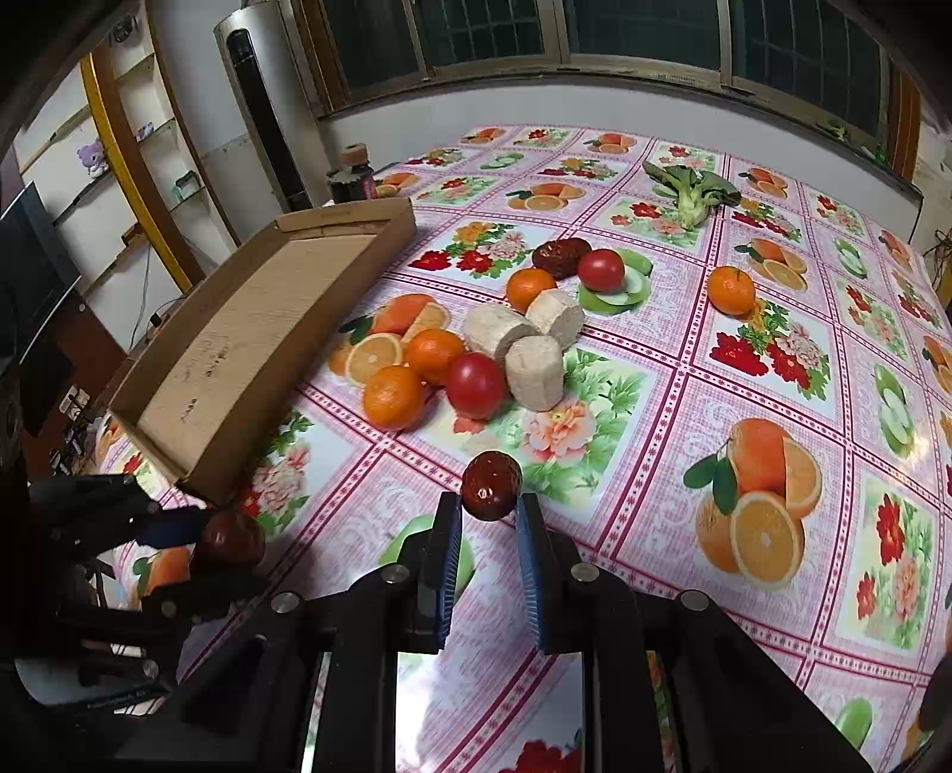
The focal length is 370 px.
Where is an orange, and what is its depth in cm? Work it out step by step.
Position in the image: (394, 395)
Opposite edges: (385, 430), (401, 367)
Size in pixels = √((401 − 385)² + (430 − 367)²) = 65 px
Real size ≈ 3.3 cm
Distance = focal length × real size ÷ size in pixels = 370 × 3.3 ÷ 65 = 18.8 cm
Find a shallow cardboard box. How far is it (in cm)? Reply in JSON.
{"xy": [200, 404], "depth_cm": 22.9}
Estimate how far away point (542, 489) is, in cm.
16.3
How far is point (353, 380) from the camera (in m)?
0.222
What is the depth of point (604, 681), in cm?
4.8
